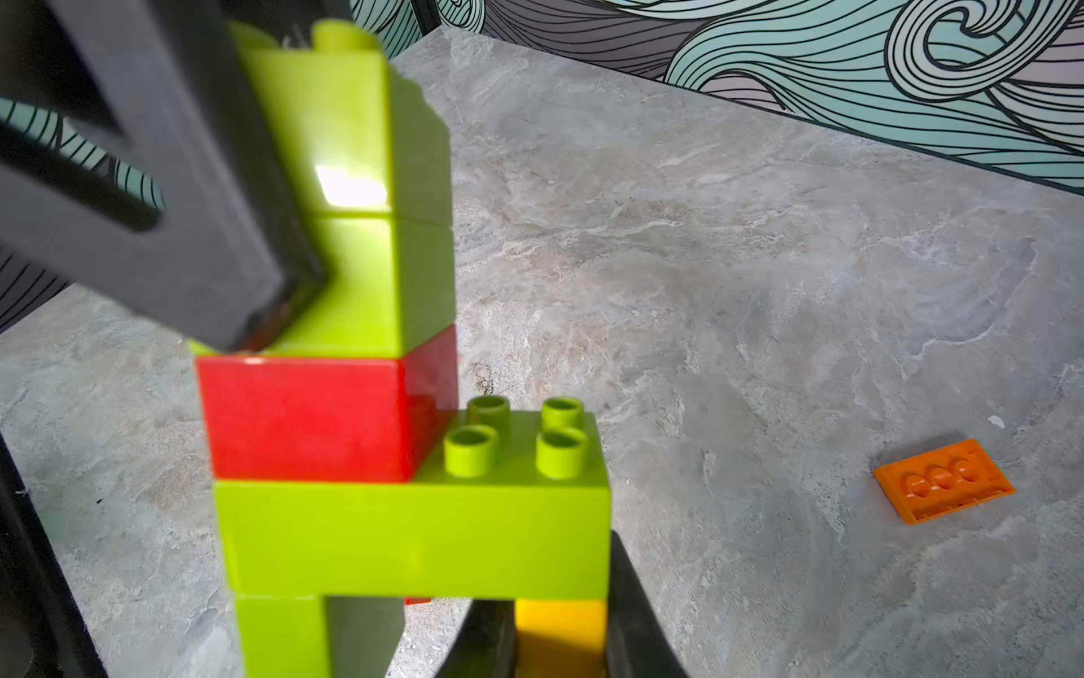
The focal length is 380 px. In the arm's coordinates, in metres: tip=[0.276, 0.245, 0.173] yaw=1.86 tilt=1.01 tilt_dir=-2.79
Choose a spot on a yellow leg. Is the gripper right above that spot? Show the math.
Yellow leg: at (560, 622)
Spot straight below the gripper: (554, 552)
Error right in the image ~ 0.004 m
Error up in the image ~ -0.013 m
Image right, in the arm's axes = (cos(yaw), sin(yaw)) = (cos(1.86), sin(1.86)) = (-0.285, 0.958)
Image up, in the arm's axes = (-sin(yaw), cos(yaw)) = (-0.958, -0.285)
Move = error right * image right + error up * image up = 0.004 * (-0.285, 0.958) + (-0.013) * (-0.958, -0.285) = (0.011, 0.008) m
New position = tip + move = (0.276, 0.245) + (0.011, 0.008) = (0.287, 0.253) m
Distance to move = sqrt(0.011**2 + 0.008**2) = 0.014 m
Lined up (within 0.02 m)? 0.014 < 0.02, so yes
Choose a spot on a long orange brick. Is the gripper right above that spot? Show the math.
Long orange brick: at (944, 481)
Spot straight below the gripper: (554, 552)
Error right in the image ~ 0.228 m
Error up in the image ~ 0.044 m
Image right, in the arm's axes = (cos(yaw), sin(yaw)) = (cos(1.86), sin(1.86)) = (-0.285, 0.958)
Image up, in the arm's axes = (-sin(yaw), cos(yaw)) = (-0.958, -0.285)
Move = error right * image right + error up * image up = 0.228 * (-0.285, 0.958) + 0.044 * (-0.958, -0.285) = (-0.107, 0.206) m
New position = tip + move = (0.276, 0.245) + (-0.107, 0.206) = (0.169, 0.451) m
Distance to move = sqrt((-0.107)**2 + 0.206**2) = 0.232 m
Lined up (within 0.02 m)? 0.232 >= 0.02, so no
